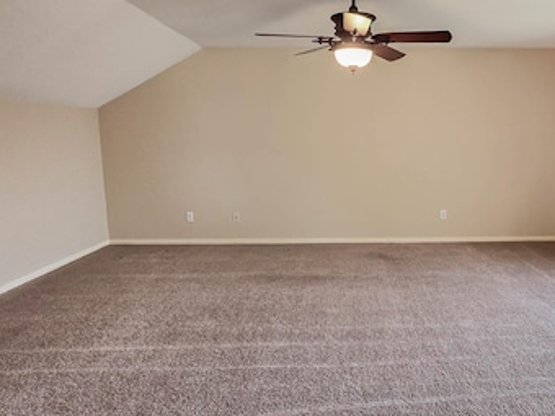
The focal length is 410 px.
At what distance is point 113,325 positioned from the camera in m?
3.36

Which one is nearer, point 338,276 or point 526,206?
point 338,276

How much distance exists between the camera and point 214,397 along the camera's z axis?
7.69 feet

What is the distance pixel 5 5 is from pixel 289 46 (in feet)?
9.12

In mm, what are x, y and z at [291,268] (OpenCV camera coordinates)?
(200, 656, 4439)

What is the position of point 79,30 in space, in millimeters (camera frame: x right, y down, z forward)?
(-1524, -1425, 3627)

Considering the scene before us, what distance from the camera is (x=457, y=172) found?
4969mm

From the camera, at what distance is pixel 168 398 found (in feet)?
7.79

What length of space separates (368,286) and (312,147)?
2.11 m

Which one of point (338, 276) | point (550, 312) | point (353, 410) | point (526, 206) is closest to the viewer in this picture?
point (353, 410)

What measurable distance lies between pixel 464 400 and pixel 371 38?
2.41 m

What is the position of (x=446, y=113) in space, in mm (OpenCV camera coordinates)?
(2183, -1205, 4882)

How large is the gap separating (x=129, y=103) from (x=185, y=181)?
1.15 m

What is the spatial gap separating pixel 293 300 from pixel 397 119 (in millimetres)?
2771

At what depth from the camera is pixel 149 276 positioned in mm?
4431

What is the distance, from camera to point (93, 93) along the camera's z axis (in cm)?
498

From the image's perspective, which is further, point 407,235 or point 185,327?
point 407,235

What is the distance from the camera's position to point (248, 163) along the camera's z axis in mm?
5369

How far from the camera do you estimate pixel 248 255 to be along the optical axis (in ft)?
16.4

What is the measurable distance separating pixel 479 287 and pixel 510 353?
117cm

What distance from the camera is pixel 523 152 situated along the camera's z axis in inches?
188

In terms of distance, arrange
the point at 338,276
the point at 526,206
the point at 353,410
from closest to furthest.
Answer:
the point at 353,410 → the point at 338,276 → the point at 526,206
